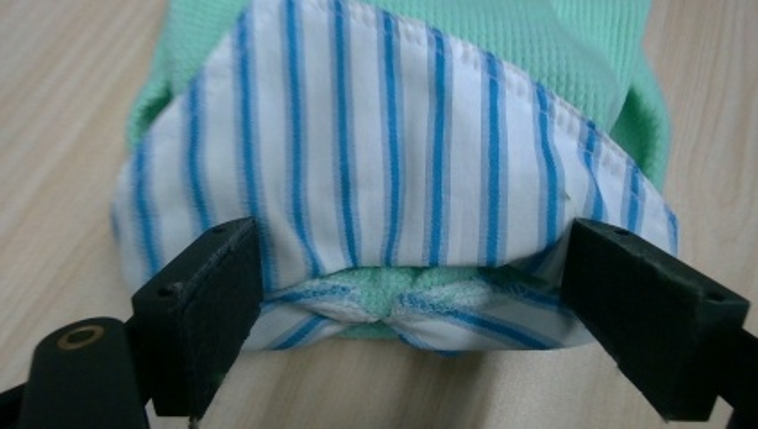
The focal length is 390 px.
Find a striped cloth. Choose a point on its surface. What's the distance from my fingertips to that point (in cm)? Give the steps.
Where the fingertips would meet: at (412, 240), depth: about 11.4 cm
Striped cloth: at (356, 131), depth: about 8.9 cm
Ahead = object depth - fingertip depth = 8.9 - 11.4 = -2.5 cm
Right of the fingertips: about -1.5 cm
Down from the fingertips: about -2.7 cm
Straight-line distance = sqrt(ahead^2 + right^2 + down^2) = sqrt((-2.5)^2 + (-1.5)^2 + (-2.7)^2) = 4.0 cm
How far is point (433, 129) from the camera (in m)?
0.087
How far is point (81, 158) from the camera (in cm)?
12.8
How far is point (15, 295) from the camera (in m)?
0.115
